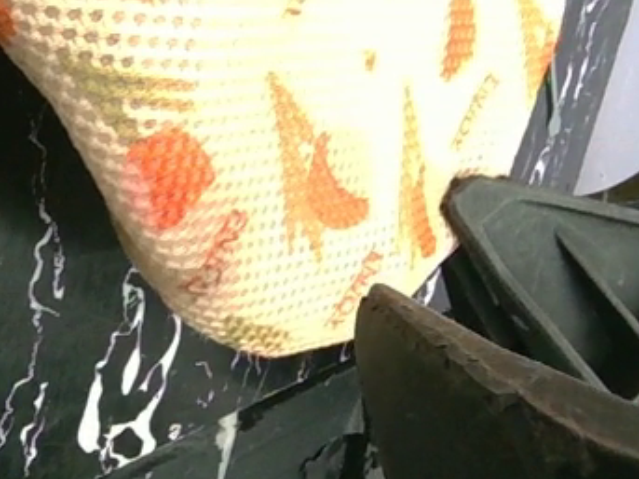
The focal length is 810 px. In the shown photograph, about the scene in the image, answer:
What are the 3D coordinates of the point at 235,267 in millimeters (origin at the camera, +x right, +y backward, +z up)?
(-18, -166, -6)

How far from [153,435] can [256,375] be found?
60 millimetres

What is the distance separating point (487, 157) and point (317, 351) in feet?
0.48

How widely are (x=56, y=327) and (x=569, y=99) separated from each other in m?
0.46

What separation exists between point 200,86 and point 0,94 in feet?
0.18

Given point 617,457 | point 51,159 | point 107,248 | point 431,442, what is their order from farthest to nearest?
point 107,248, point 51,159, point 431,442, point 617,457

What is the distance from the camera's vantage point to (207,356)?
0.28 metres

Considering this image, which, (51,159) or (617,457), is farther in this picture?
(51,159)

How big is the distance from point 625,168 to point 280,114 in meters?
0.61

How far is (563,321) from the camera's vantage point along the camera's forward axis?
25.0 cm

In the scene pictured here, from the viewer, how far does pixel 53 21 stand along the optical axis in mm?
115

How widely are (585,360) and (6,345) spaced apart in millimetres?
165

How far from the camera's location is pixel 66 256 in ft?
0.65

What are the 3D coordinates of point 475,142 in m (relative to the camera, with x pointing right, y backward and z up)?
(0.041, -0.233, 0.027)

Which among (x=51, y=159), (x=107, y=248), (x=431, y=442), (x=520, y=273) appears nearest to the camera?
(x=431, y=442)

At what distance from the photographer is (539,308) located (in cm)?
24.3

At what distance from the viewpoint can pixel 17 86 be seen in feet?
0.55

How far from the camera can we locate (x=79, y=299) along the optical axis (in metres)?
0.21

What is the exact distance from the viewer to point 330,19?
160 millimetres

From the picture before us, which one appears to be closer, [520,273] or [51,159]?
[51,159]

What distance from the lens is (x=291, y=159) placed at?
0.17m

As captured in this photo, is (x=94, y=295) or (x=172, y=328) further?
(x=172, y=328)

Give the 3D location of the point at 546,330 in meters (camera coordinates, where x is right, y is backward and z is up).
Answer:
(0.060, -0.241, -0.025)
